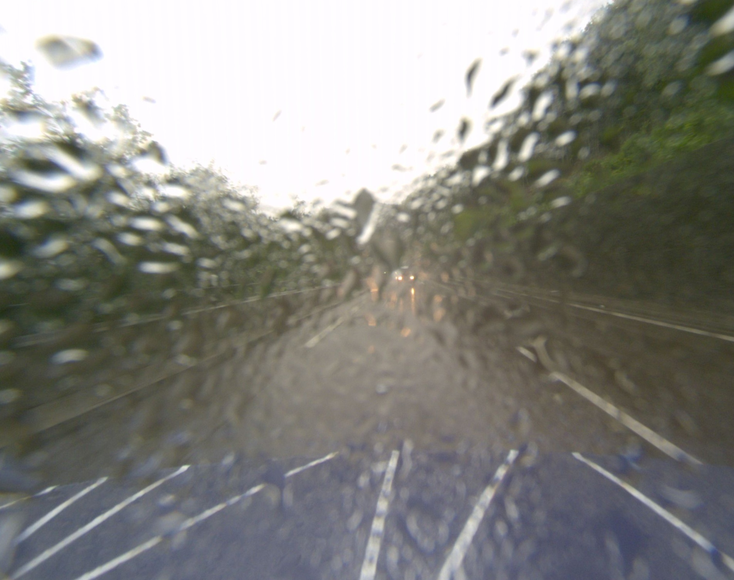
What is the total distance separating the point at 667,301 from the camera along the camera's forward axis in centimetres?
936

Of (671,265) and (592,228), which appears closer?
(671,265)

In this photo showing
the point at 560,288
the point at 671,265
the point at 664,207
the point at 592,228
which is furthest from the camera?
the point at 560,288

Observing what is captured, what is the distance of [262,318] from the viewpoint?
9748 millimetres

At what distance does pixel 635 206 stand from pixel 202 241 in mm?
16744

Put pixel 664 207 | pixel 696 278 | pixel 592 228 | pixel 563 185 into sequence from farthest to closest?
pixel 563 185 → pixel 592 228 → pixel 664 207 → pixel 696 278

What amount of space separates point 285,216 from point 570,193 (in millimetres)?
59802

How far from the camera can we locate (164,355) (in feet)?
20.1

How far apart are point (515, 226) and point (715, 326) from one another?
21158 mm

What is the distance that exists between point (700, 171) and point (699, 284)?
3558 mm

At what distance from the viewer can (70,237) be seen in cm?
963

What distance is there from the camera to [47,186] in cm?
940

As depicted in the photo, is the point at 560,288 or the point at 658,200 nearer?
the point at 658,200

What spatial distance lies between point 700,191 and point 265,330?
12725mm

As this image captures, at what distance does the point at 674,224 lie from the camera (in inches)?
384

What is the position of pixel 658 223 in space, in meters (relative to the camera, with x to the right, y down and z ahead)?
(9.48, -2.17, 10.46)

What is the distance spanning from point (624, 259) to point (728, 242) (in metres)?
3.96

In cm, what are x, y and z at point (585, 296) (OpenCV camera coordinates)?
(856, 25, 1296)

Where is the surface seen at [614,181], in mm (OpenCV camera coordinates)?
(11524, -5042, 15094)

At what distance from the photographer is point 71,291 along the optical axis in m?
9.56

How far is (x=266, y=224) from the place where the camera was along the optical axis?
4954 centimetres

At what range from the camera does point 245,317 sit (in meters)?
8.85

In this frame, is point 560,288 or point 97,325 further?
point 560,288
